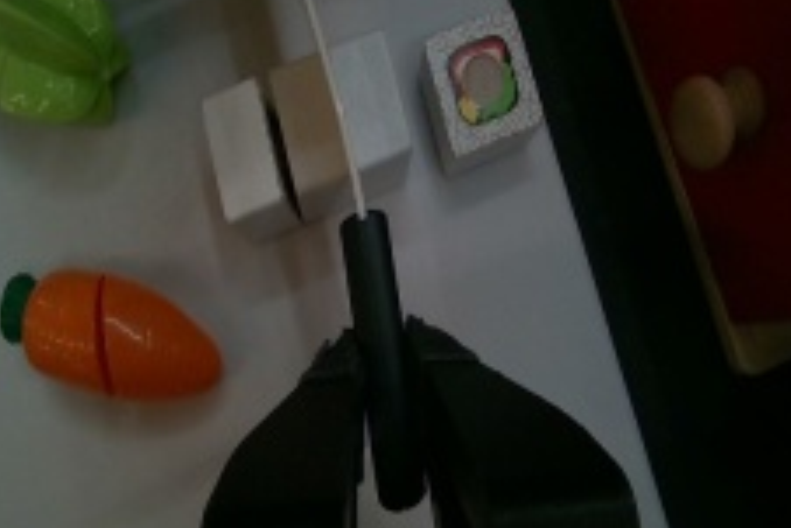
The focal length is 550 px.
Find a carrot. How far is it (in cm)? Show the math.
Location: (106, 333)
Edge pixels: (1, 303), (223, 367)
Apparent size = √((223 - 1)² + (367 - 303)²) = 231 px
Physical size ≈ 10.7 cm
Depth = focal length × physical size / apparent size = 550 × 10.7 / 231 = 25.5 cm
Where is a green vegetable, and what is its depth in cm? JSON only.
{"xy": [29, 36], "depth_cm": 25.3}
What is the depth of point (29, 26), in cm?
24.9
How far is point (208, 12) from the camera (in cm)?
28.9
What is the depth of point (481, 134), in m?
0.245
